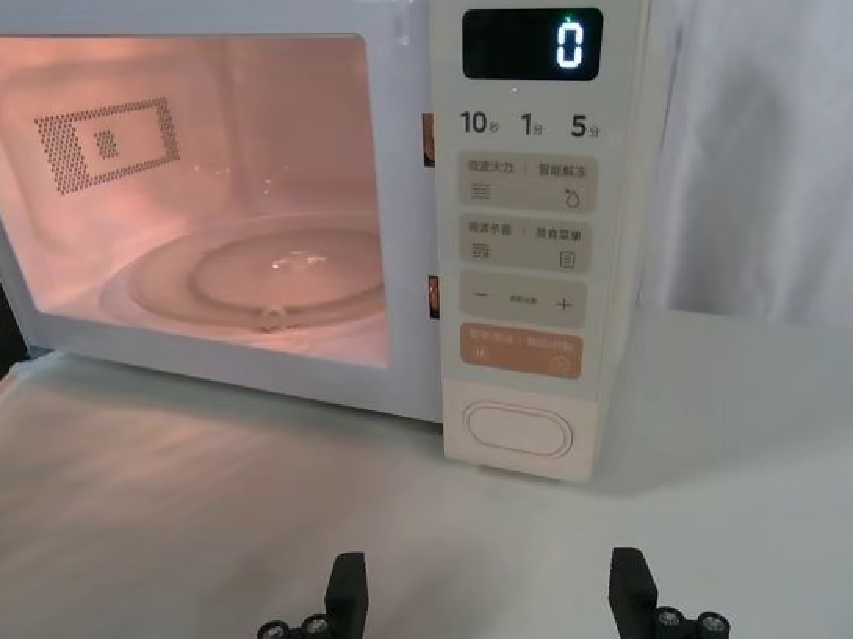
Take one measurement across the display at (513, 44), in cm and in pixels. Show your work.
True span ≈ 5.1 cm
Endpoints: (464, 44), (601, 44)
Apparent span = 601 - 464 = 137 px
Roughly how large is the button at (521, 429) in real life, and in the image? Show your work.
True span ≈ 5.6 cm
Endpoints: (464, 418), (571, 439)
Apparent span = sqrt((571 - 464)^2 + (439 - 418)^2) = 109 px
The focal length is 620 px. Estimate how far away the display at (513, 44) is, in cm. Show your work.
Depth = focal length * true span / apparent span = 620 * 5.1 / 137 = 23.1 cm
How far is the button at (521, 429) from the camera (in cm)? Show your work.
Depth = focal length * true span / apparent span = 620 * 5.6 / 109 = 31.9 cm
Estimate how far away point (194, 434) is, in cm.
38.1
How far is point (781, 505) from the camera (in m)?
0.326
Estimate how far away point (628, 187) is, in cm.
24.5
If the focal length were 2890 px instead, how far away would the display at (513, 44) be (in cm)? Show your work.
Depth = focal length * true span / apparent span = 2890 * 5.1 / 137 = 107.6 cm
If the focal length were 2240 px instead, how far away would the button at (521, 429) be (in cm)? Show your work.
Depth = focal length * true span / apparent span = 2240 * 5.6 / 109 = 115.1 cm
